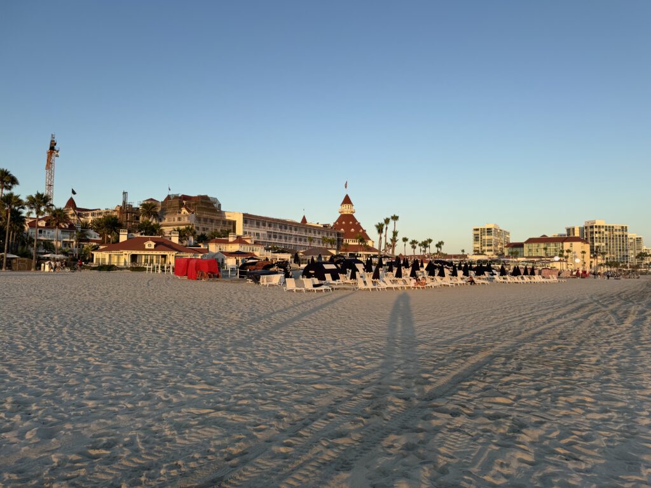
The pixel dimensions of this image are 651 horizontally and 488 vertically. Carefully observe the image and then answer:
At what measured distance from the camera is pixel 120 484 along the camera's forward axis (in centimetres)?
308

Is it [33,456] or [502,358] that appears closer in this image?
[33,456]

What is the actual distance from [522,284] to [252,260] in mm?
25088

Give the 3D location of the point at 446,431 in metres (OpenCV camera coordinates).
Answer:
(1.20, 1.86, 4.09)

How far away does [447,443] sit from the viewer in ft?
12.5

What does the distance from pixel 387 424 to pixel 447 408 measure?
914 mm

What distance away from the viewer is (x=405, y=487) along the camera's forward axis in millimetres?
3080

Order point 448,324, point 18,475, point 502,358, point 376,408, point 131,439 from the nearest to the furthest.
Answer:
point 18,475 < point 131,439 < point 376,408 < point 502,358 < point 448,324

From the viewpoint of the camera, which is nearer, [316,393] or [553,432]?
[553,432]

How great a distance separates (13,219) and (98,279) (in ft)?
120

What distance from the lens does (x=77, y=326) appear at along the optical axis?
9781 millimetres

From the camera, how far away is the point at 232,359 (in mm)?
6855

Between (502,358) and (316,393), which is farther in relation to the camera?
(502,358)

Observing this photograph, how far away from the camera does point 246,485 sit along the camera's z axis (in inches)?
121

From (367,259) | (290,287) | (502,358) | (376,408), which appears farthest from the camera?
(367,259)

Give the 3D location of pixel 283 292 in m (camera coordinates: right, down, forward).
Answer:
(-2.12, 2.48, 21.02)

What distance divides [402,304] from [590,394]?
10.8m

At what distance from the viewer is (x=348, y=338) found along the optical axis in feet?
28.7

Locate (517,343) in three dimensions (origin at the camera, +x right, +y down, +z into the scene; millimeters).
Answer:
(3944, 2047, 8477)

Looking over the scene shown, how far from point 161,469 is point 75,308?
11686 mm

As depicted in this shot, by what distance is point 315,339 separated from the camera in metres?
8.66

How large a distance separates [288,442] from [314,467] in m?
0.51

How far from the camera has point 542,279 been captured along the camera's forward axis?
124 ft
